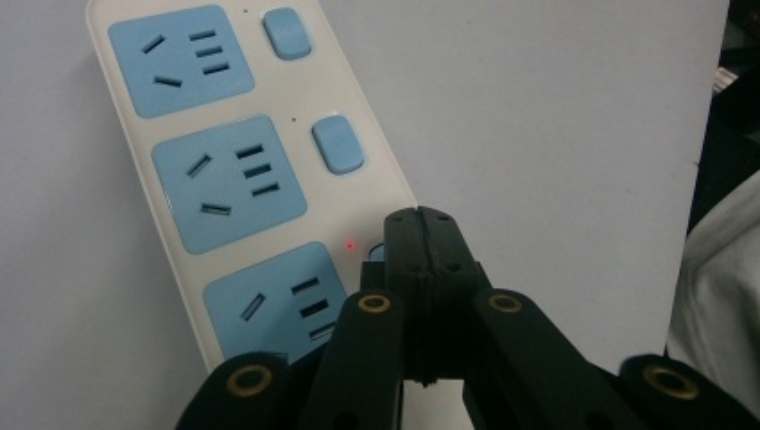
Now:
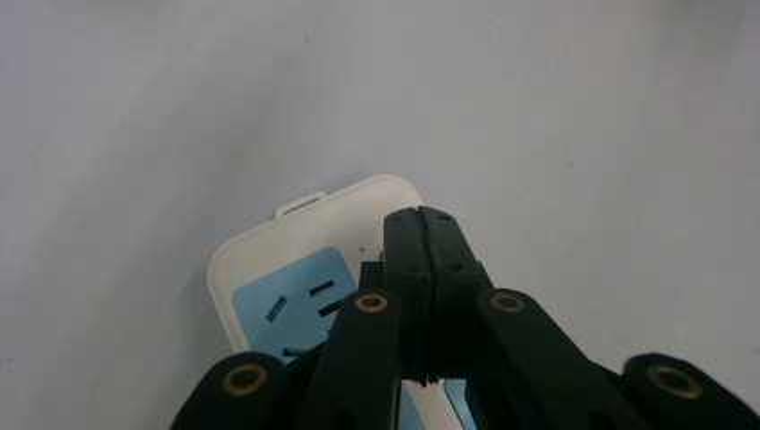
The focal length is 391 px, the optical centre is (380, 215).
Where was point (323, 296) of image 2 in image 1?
[203, 46]
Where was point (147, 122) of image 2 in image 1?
out of view
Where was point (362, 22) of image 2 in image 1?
out of view
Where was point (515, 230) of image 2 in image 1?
[413, 67]
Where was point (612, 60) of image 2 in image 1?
out of view
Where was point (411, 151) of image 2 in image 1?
out of view
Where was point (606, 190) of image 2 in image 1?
[502, 48]
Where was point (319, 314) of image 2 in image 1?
[197, 59]
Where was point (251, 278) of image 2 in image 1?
[132, 22]
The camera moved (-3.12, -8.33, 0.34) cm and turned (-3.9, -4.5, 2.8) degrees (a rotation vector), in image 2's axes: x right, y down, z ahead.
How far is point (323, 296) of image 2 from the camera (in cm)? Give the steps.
Same point in image 1: (203, 46)
Lens distortion: small
Without the rotation = (203, 46) rotated by (3.9, 4.5, -2.8) degrees = (225, 28)
Shift in y = 28 - 296 = -268 px
Pixels from centre = 28 - 215 = -187 px
Depth = (focal length * move down - pixels from centre * move ahead) / shift = (391 * (-8.33) - (-187) * 0.34) / (-268) = (-3257.03 - (-63.58)) / (-268) = -3193.45 / (-268) = 11.9 cm
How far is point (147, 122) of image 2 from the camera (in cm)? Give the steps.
Same point in image 1: out of view, so can't triangulate
Depth: about 15.3 cm
